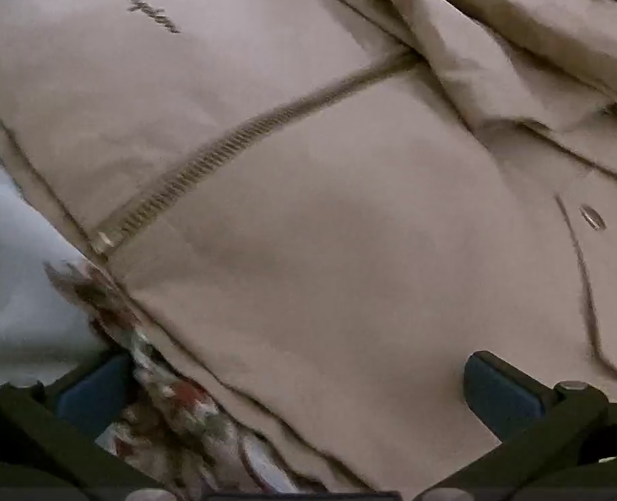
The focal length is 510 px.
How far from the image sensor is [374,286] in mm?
170

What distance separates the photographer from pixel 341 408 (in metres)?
0.145

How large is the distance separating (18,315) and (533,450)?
0.433 ft

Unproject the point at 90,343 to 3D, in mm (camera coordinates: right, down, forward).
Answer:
(-61, 27, 132)

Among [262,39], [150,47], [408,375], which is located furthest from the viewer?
[262,39]

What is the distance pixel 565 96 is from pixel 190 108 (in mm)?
204

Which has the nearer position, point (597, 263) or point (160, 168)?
point (160, 168)

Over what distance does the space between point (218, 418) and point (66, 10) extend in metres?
0.192

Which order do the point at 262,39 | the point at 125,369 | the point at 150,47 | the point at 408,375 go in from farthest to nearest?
the point at 262,39, the point at 150,47, the point at 408,375, the point at 125,369

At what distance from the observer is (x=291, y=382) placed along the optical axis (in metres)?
0.144

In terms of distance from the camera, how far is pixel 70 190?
155 mm

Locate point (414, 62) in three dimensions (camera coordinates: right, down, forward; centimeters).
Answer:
(5.4, -9.5, 24.0)

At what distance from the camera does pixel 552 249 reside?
19.4 cm

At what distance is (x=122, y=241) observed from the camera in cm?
15.1

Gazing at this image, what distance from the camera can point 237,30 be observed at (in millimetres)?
220

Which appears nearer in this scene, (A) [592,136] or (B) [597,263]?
(B) [597,263]

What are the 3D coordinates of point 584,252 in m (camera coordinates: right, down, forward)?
(0.120, 0.002, 0.197)

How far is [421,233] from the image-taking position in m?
0.183

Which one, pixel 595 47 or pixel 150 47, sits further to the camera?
pixel 595 47

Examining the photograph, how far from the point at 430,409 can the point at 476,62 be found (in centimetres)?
15.3

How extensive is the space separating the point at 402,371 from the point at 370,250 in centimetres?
4.4

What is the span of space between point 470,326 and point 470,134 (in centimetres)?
9.9

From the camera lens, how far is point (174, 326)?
142 millimetres
